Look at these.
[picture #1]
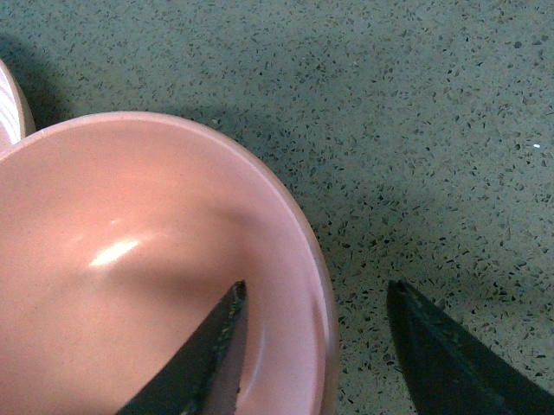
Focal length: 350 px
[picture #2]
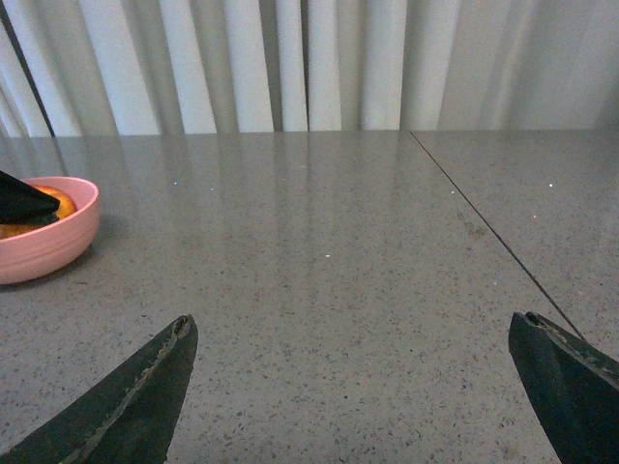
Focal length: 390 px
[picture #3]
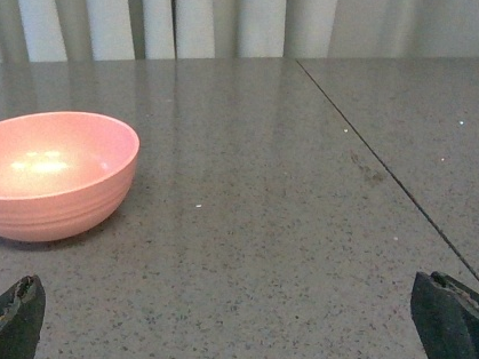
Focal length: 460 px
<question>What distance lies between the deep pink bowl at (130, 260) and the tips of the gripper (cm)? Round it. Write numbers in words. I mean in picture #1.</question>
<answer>nine centimetres</answer>
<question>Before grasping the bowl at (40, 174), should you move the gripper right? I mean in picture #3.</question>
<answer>no</answer>
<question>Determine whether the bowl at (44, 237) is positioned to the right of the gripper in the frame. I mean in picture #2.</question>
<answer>no</answer>
